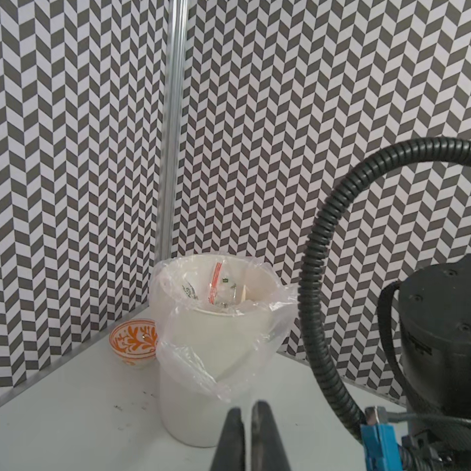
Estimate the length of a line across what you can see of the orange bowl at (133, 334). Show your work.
Real size ≈ 8.7 cm
Edge pixels: (132, 319), (132, 366)
Apparent size = 366 - 319 = 47 px
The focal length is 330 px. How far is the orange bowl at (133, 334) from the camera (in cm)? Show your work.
Depth = focal length · real size / apparent size = 330 · 8.7 / 47 = 61.1 cm
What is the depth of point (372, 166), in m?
0.16
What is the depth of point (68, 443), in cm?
50.9
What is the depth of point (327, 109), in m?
0.66
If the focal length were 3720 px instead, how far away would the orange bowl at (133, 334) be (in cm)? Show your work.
Depth = focal length · real size / apparent size = 3720 · 8.7 / 47 = 688.6 cm
